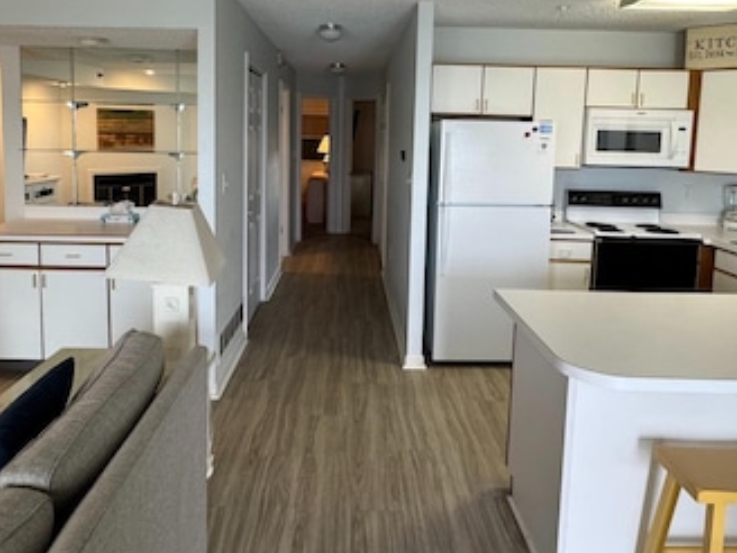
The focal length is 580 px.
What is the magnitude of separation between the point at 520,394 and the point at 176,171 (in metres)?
2.63

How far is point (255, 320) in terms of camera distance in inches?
188

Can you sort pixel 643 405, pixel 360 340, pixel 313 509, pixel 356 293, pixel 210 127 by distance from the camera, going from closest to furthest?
pixel 643 405 → pixel 313 509 → pixel 210 127 → pixel 360 340 → pixel 356 293

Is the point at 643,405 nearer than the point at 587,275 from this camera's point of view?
Yes

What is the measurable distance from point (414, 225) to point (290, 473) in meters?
1.70

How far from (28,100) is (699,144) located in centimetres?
460

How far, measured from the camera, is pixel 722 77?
12.5 ft

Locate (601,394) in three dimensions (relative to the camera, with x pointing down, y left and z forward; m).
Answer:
(0.35, -0.74, 1.95)

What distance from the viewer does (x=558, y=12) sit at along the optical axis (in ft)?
11.7

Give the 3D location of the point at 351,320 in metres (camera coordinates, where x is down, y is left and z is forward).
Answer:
(0.31, 0.15, 4.86)

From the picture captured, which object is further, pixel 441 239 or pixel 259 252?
pixel 259 252

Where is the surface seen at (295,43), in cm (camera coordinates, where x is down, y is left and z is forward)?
(-216, 67, 500)

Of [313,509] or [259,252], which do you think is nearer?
[313,509]

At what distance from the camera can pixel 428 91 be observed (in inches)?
139

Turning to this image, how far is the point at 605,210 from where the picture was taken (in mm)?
4359

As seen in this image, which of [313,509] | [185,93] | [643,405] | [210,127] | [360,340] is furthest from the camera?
[360,340]

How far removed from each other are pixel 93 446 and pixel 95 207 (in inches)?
116

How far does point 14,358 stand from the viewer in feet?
11.7

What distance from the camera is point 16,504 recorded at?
1.10 metres

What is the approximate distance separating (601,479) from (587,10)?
2.81 meters

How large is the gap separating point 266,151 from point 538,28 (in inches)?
95.8

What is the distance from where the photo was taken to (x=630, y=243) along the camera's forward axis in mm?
3833

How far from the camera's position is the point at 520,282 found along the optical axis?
387 centimetres
